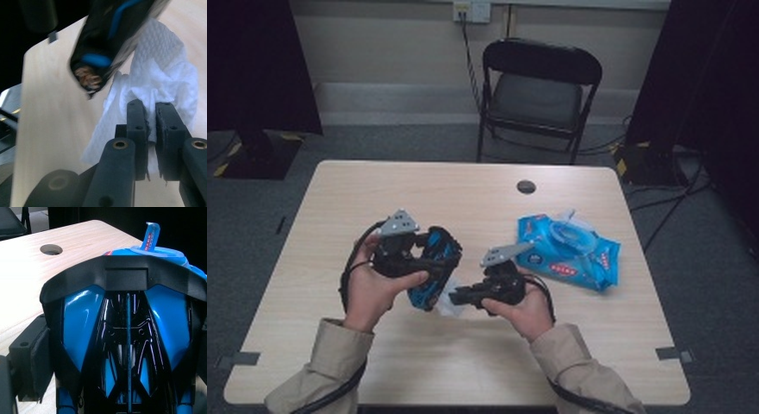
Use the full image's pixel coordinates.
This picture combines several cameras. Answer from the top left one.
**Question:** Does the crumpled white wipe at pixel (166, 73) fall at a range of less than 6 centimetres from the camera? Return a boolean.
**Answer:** false

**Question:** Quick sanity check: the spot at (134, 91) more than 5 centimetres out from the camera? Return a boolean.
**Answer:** true

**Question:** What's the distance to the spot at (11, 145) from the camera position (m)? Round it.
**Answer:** 1.29 metres

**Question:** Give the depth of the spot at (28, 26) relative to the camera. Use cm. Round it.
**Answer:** 16 centimetres

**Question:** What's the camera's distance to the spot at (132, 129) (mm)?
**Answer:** 75 millimetres

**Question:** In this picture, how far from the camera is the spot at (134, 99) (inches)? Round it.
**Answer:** 4 inches

